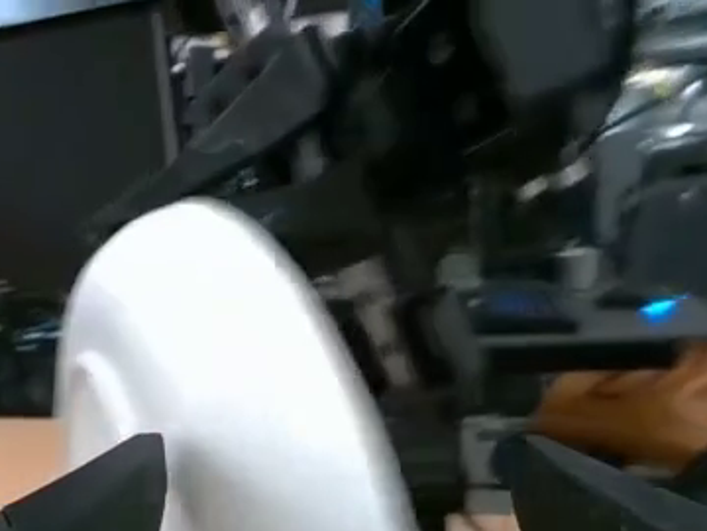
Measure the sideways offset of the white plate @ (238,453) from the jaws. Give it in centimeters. Left 1.8 cm.
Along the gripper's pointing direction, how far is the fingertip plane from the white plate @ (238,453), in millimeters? 6 mm.
